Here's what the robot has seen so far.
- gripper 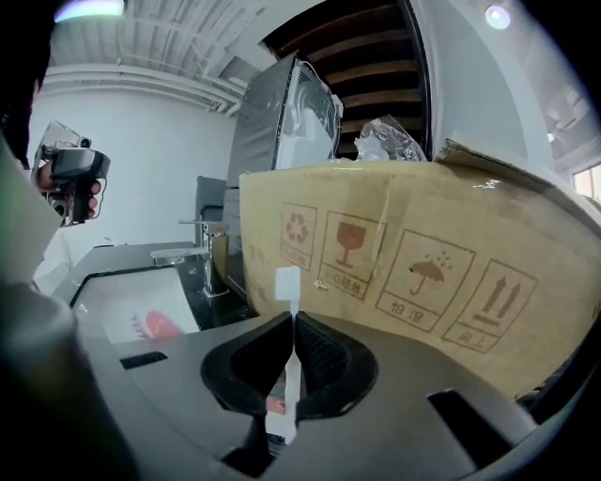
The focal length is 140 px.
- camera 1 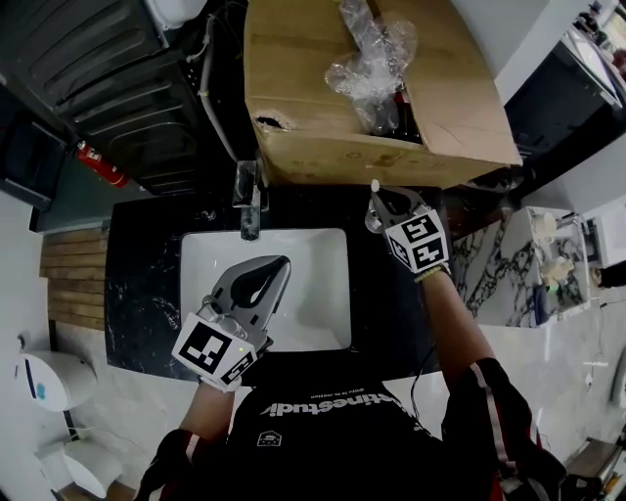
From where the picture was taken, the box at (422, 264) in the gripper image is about 7.5cm away.
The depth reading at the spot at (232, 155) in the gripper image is 80.9cm.
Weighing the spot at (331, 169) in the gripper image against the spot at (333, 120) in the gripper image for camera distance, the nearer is the spot at (331, 169) in the gripper image.
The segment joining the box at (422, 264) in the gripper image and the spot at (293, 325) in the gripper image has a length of 10.1cm.
